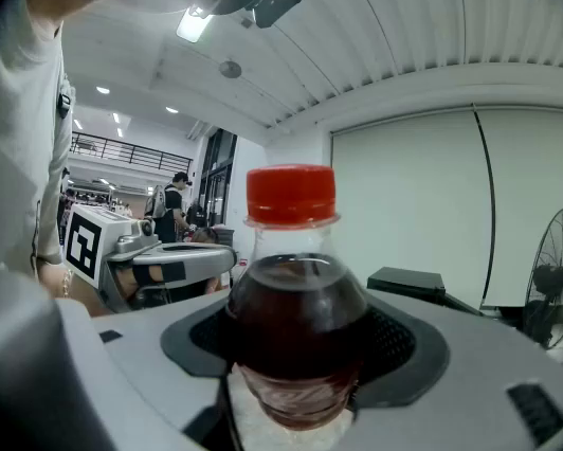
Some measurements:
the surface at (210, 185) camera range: 5.14 m.
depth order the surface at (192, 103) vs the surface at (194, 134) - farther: The surface at (194, 134).
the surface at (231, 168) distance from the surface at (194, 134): 3.86 m.
